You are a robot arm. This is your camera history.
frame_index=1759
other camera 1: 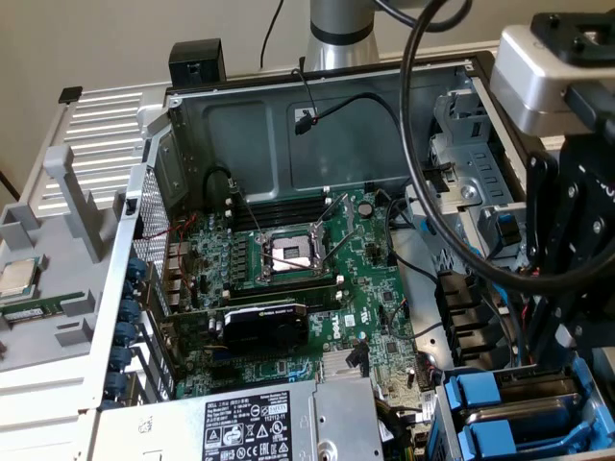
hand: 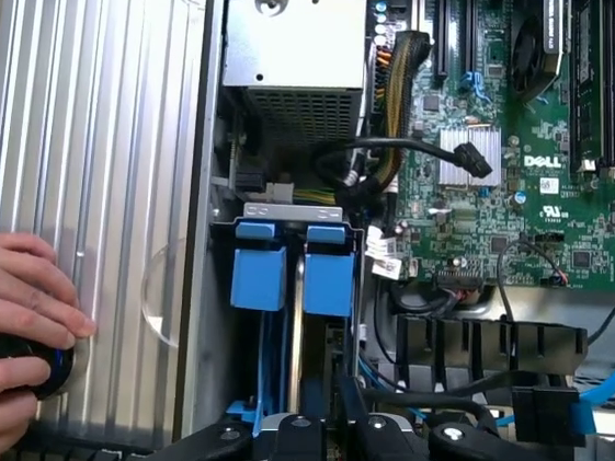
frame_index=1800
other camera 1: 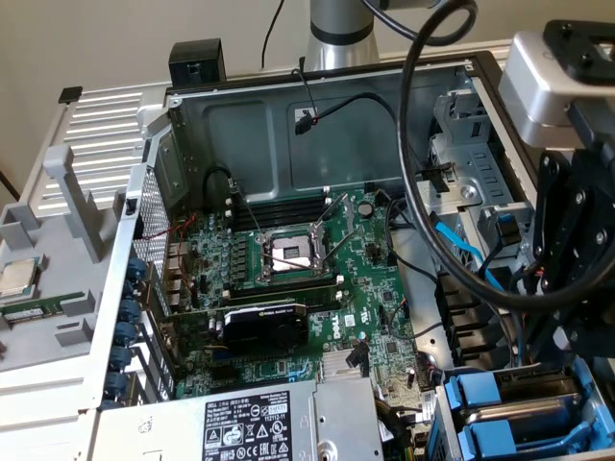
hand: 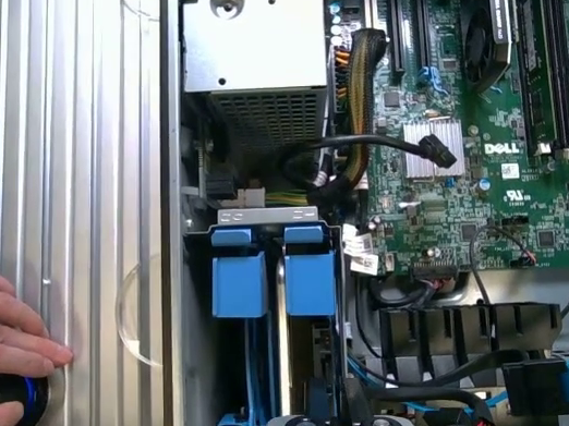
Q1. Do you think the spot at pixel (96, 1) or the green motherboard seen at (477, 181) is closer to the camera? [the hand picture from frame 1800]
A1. the green motherboard seen at (477, 181)

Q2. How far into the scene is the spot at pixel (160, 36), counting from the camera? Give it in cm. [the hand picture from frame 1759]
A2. 38.1 centimetres

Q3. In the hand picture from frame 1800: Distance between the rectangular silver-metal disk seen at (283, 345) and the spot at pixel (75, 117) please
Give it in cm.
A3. 29.7 centimetres

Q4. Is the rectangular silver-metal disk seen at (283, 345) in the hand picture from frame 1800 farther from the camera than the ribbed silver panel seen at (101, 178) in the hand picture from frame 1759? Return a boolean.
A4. false

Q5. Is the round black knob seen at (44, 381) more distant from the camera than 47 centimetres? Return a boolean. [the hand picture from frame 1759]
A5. false

